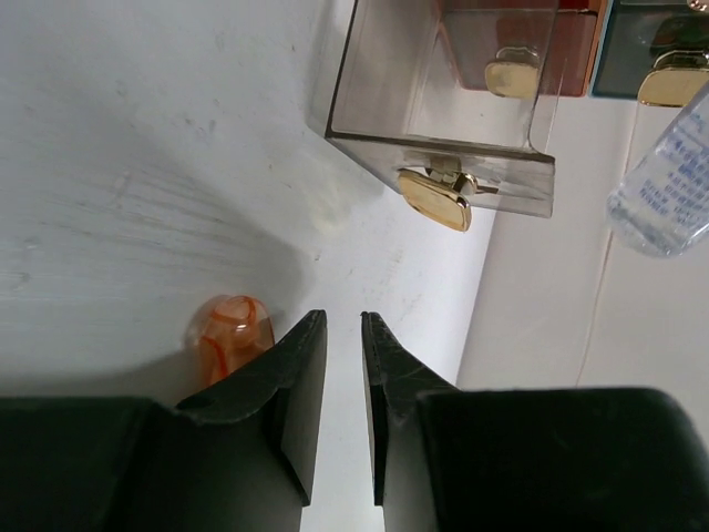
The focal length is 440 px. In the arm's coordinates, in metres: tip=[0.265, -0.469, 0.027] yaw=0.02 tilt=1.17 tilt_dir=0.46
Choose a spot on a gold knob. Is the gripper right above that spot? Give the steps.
Gold knob: at (435, 201)
Where the gripper would land: (301, 309)
Gap right in the picture ~ 0.034 m
Gap up in the picture ~ 0.035 m
Picture right, in the arm's axes = (cos(yaw), sin(yaw)) = (cos(0.02), sin(0.02)) = (1.000, 0.020)
Picture up, in the arm's axes = (-sin(yaw), cos(yaw)) = (-0.020, 1.000)
Move = gap right * picture right + gap up * picture up = 0.034 * (1.000, 0.020) + 0.035 * (-0.020, 1.000) = (0.033, 0.036) m
New position = tip + move = (0.265, -0.469) + (0.033, 0.036) = (0.298, -0.433) m
Distance to move = sqrt(0.033**2 + 0.036**2) = 0.049 m
Lined up (within 0.02 m)? 0.049 >= 0.02, so no
